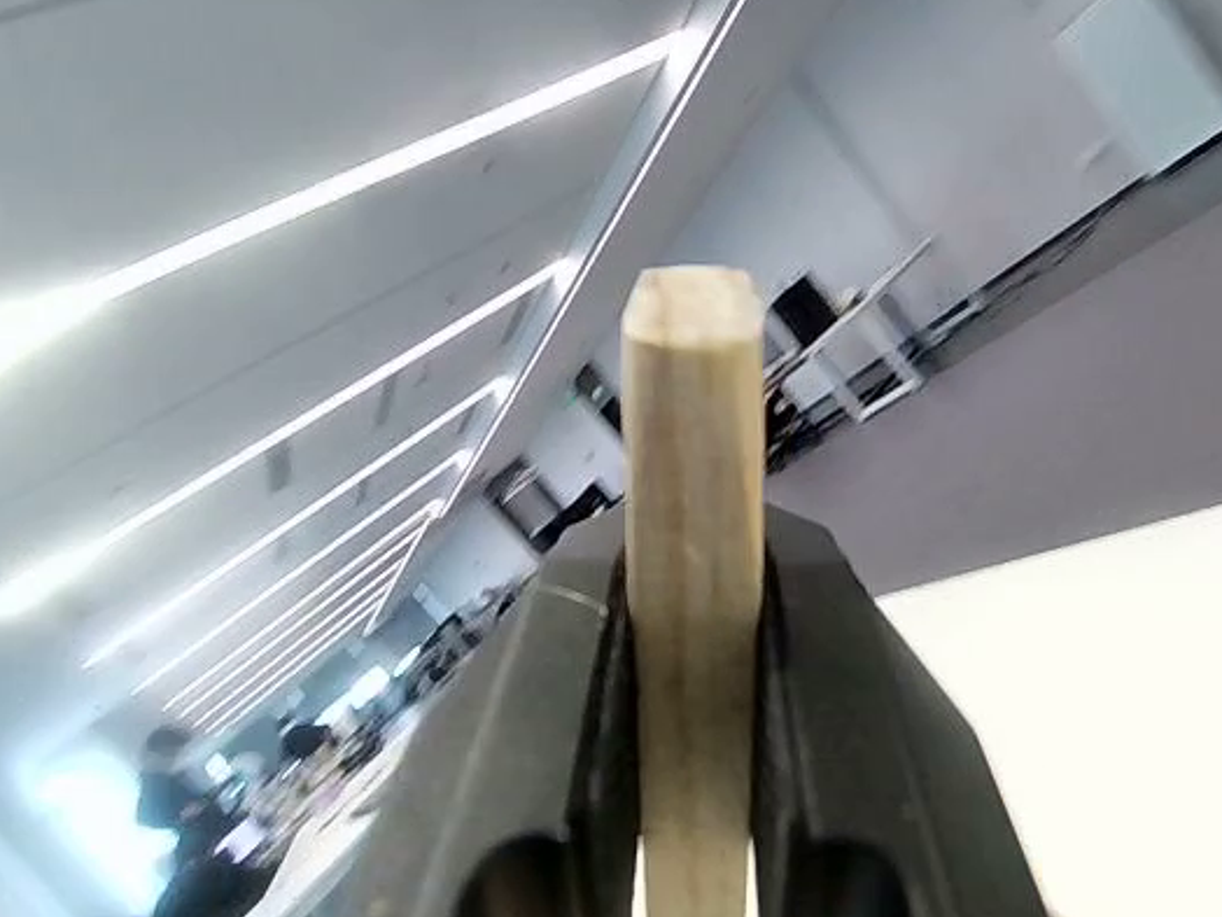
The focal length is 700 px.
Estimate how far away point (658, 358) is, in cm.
6.1
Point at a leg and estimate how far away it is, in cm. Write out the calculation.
Pixel: (691, 481)
Opposite edges: (633, 630), (756, 630)
Apparent size = 756 − 633 = 123 px
Actual size ≈ 1.2 cm
Depth = focal length × actual size / apparent size = 700 × 1.2 / 123 = 6.8 cm
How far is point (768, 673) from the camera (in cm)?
6.3
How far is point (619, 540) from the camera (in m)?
0.073
